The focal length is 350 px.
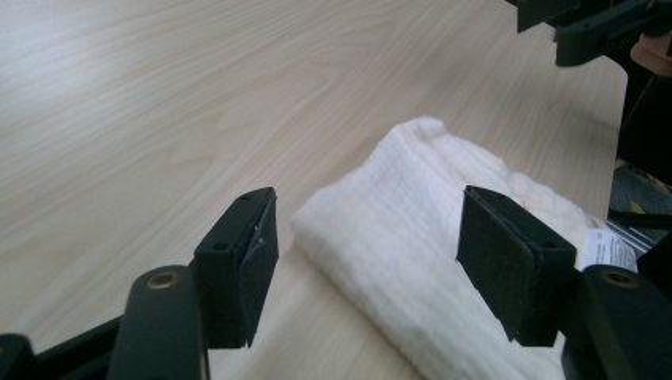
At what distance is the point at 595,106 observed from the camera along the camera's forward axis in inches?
13.48

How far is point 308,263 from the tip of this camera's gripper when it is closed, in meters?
0.080

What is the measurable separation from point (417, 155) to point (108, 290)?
17.9 centimetres

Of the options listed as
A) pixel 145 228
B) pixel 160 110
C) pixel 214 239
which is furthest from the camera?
pixel 160 110

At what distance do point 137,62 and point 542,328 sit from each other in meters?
0.264

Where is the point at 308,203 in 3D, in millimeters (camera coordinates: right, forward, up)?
(-15, 185, -7)

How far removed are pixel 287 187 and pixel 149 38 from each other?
15.5 centimetres

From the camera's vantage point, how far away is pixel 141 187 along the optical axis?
0.183m

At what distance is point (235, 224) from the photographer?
78mm

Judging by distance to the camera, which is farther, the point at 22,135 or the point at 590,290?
the point at 22,135

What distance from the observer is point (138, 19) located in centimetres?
25.3

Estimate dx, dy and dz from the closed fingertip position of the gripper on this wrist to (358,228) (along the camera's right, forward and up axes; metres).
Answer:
(0.003, 0.071, -0.013)

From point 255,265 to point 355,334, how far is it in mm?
109

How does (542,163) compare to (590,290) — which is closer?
(590,290)

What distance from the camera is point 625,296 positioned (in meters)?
0.060

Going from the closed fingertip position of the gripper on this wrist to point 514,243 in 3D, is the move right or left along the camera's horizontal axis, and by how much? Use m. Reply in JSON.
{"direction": "right", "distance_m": 0.030}

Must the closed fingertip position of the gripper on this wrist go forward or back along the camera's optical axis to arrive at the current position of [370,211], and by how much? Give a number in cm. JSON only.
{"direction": "forward", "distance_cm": 7.7}

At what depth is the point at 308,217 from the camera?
18.2cm

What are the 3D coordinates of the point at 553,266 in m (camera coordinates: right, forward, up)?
(0.044, 0.068, -0.015)

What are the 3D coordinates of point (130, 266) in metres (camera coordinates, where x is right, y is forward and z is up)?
(-0.097, 0.161, -0.036)

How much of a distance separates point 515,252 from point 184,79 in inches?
9.02

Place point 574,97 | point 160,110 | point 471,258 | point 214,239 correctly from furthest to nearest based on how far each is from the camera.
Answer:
1. point 574,97
2. point 160,110
3. point 471,258
4. point 214,239

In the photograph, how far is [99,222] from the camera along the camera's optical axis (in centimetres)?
16.8

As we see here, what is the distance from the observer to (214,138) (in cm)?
21.2

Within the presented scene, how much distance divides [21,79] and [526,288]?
0.898ft

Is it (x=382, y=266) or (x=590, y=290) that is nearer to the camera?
(x=590, y=290)

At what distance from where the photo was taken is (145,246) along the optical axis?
0.168 metres
